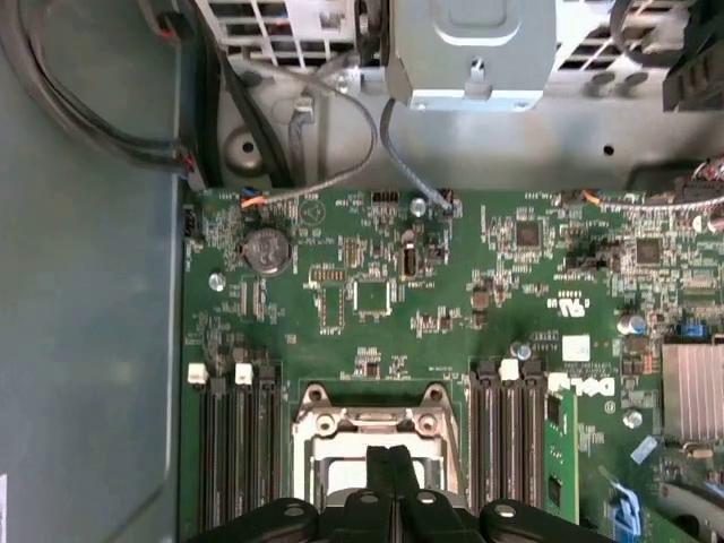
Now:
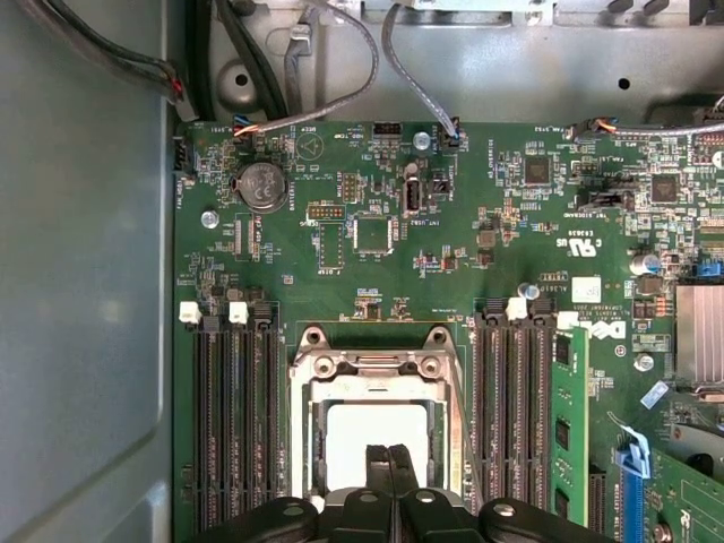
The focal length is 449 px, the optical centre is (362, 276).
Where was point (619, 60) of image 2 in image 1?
[603, 128]
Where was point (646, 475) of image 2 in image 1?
[637, 532]
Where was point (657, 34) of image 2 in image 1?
[638, 105]
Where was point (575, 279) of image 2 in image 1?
[565, 338]
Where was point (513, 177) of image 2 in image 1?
[504, 241]
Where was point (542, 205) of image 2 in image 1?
[533, 267]
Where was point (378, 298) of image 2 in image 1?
[377, 357]
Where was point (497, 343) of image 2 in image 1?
[491, 400]
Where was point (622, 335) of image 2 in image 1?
[611, 392]
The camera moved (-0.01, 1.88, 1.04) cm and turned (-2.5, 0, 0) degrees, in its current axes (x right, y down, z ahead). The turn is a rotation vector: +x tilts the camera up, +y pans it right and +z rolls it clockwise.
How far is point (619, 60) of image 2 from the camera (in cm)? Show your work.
Match in image 1: (603, 128)
Lens distortion: small
With the camera's turn undone = (603, 128) rotated by (2.5, 0, 0) degrees = (607, 106)
Disparity in y = 106 - 60 = 46 px
Pixels from centre = 106 - 276 = -170 px
Depth = (focal length * move down - pixels from centre * move ahead) / disparity = (449 * 1.88 - (-170) * 1.04) / 46 = (844.12 - (-176.8)) / 46 = 1020.92 / 46 = 22.2 cm
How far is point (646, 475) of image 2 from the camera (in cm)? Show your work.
Match in image 1: (637, 532)
Lens distortion: small
With the camera's turn undone = (637, 532) rotated by (2.5, 0, 0) degrees = (631, 507)
Disparity in y = 507 - 475 = 32 px
Pixels from centre = 507 - 276 = 231 px
Depth = (focal length * move down - pixels from centre * move ahead) / disparity = (449 * 1.88 - 231 * 1.04) / 32 = (844.12 - 240.24) / 32 = 603.88 / 32 = 18.9 cm
